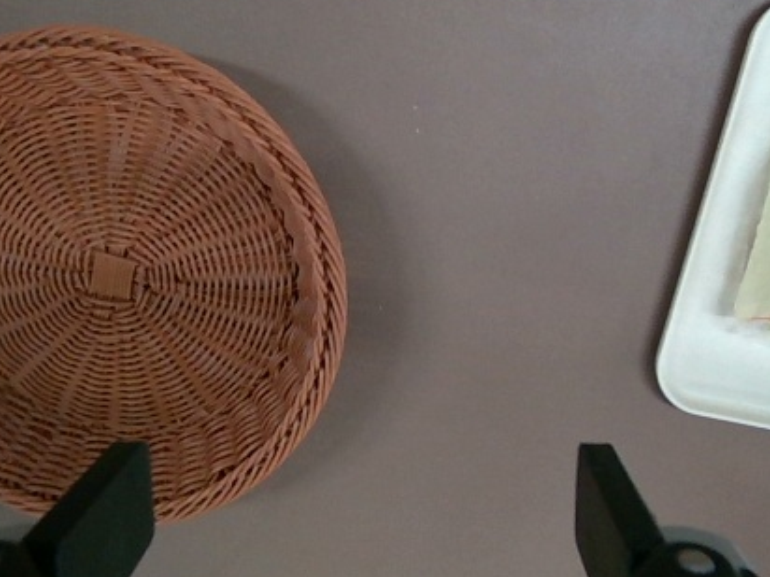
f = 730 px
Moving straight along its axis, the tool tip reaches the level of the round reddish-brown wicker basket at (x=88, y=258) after 282 millimetres.
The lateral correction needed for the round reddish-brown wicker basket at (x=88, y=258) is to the left.
